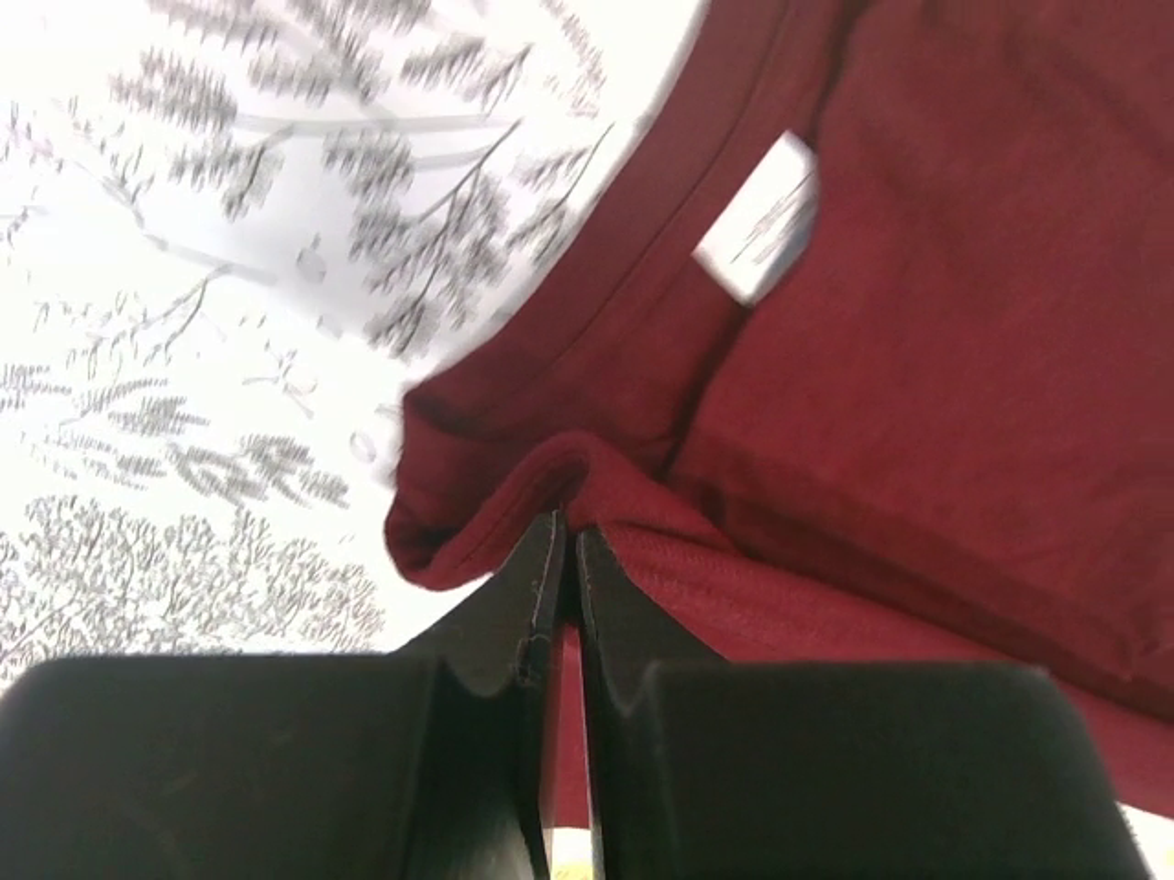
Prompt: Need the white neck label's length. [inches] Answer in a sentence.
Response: It's about 1.4 in long.

